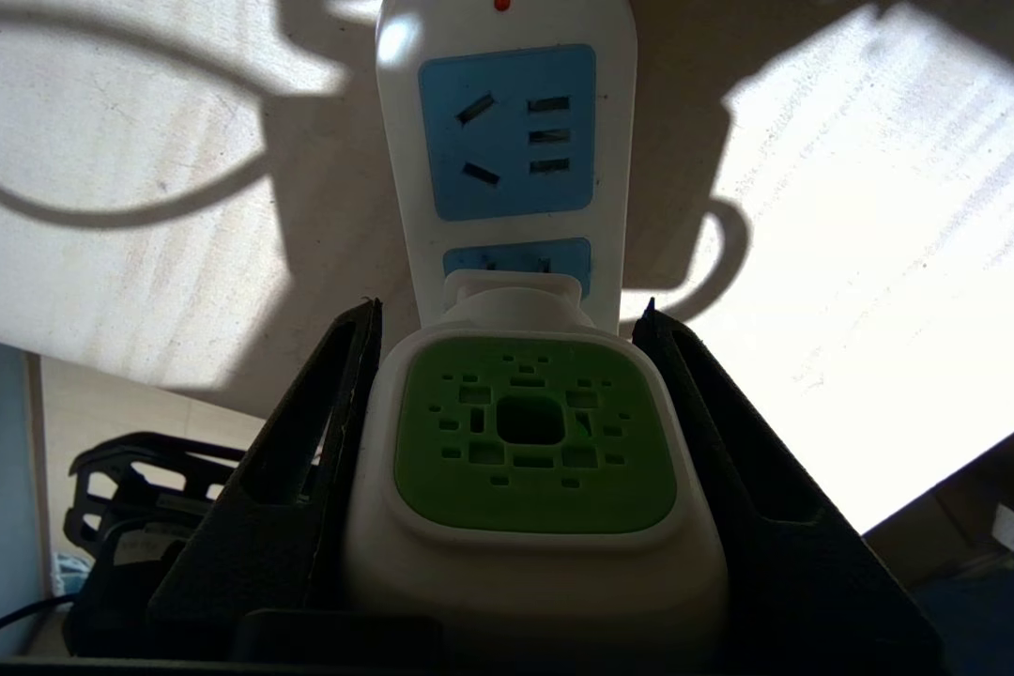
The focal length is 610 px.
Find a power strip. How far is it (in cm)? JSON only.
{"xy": [503, 71], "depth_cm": 11.6}
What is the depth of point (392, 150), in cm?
12.7
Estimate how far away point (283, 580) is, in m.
0.072
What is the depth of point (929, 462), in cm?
22.8
